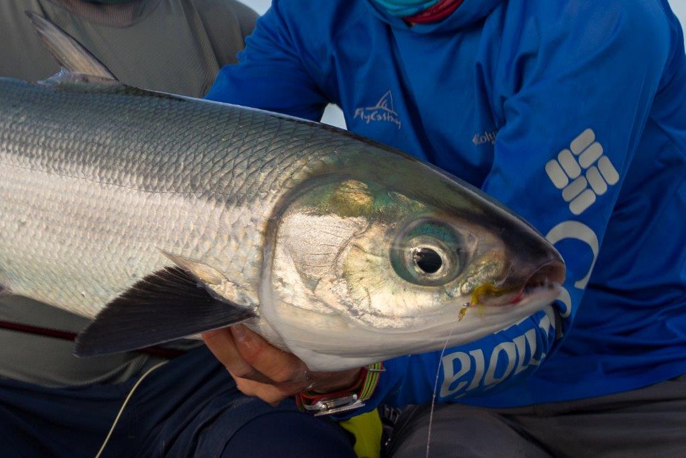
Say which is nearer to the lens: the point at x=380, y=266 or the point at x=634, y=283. point at x=380, y=266
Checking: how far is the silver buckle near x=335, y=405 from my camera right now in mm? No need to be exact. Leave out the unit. 633
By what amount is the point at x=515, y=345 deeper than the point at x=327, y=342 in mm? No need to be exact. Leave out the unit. 117
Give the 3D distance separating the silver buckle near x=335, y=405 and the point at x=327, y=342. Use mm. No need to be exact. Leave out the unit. 121
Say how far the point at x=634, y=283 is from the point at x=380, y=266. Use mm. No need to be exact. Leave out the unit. 300
